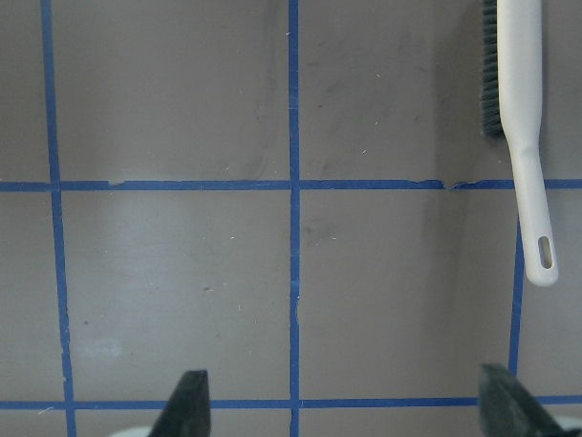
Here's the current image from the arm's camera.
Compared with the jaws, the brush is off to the right.
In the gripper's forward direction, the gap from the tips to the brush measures 0.244 m.
